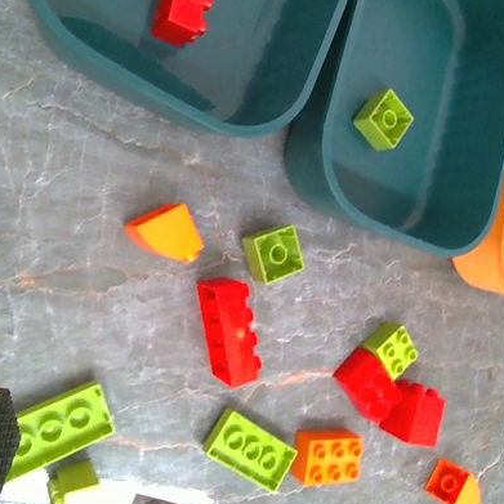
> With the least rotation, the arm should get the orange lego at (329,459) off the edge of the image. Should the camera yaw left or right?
Left.
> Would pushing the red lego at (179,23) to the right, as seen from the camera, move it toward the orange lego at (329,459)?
Yes.
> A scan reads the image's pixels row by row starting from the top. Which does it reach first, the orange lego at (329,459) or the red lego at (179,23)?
The red lego.
